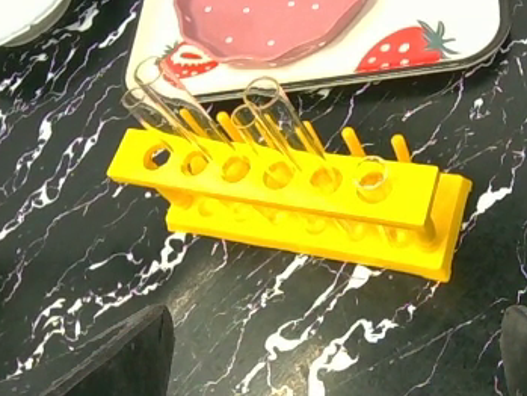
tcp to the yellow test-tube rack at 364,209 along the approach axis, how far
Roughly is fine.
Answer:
Approx. 6 inches.
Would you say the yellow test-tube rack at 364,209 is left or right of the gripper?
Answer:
Right.
